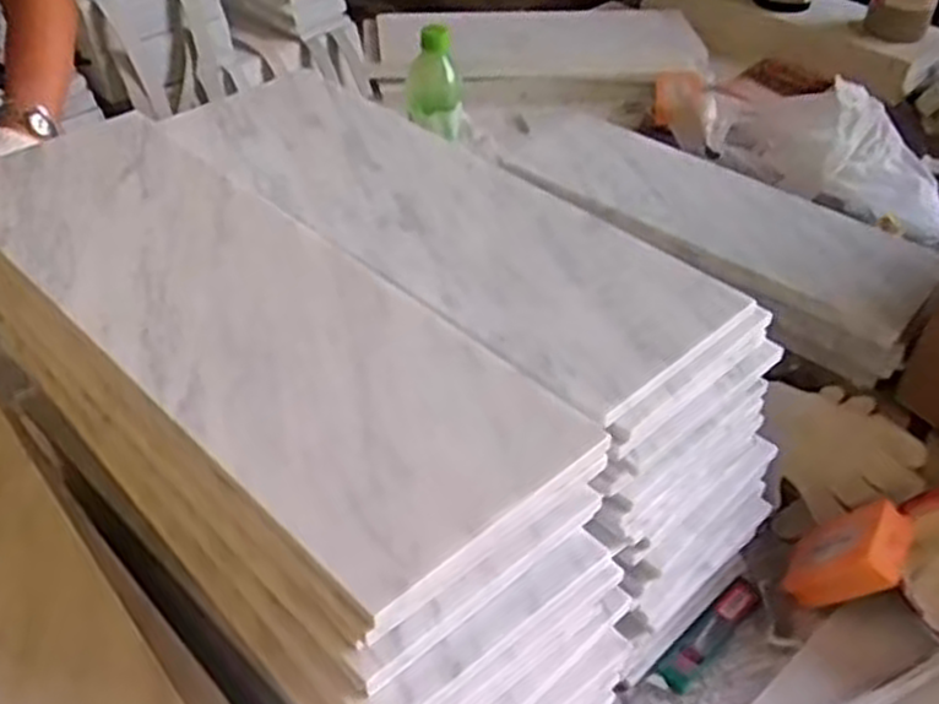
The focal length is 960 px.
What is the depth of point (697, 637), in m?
0.708
